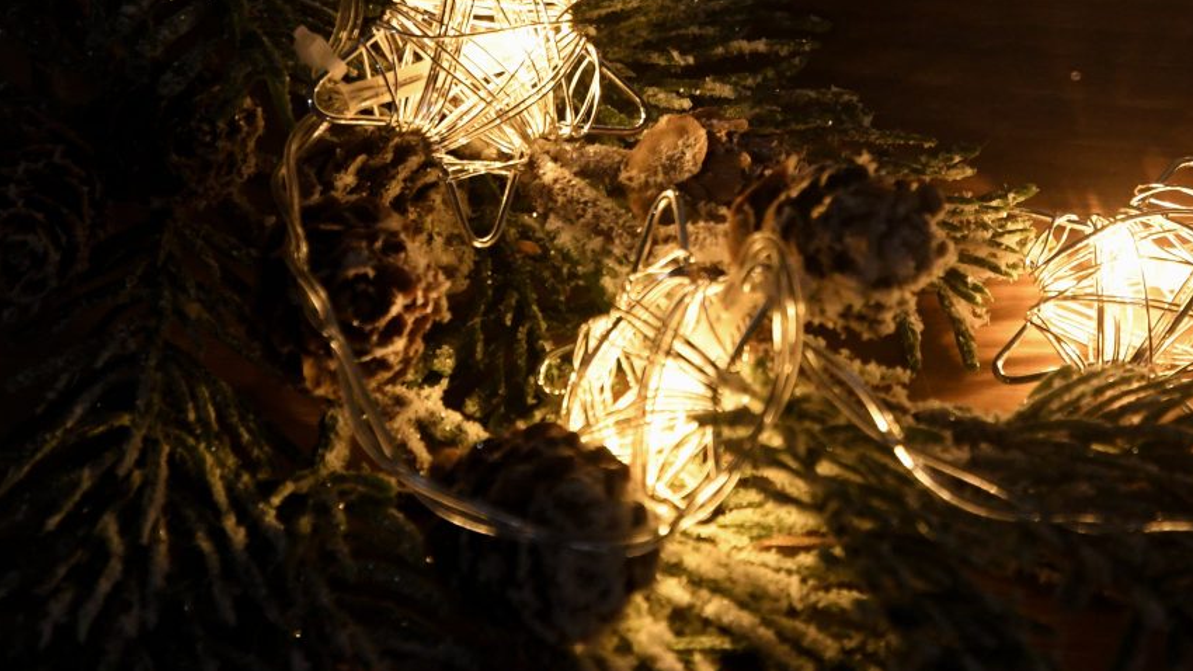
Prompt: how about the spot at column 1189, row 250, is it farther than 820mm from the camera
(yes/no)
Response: no

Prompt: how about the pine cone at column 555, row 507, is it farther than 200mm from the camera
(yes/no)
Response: yes

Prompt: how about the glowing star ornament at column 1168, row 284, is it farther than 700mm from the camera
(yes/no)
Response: no

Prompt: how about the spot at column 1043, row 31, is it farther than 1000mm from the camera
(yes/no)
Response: no

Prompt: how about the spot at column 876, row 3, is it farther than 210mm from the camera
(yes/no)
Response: yes

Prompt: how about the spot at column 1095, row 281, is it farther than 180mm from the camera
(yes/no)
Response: yes

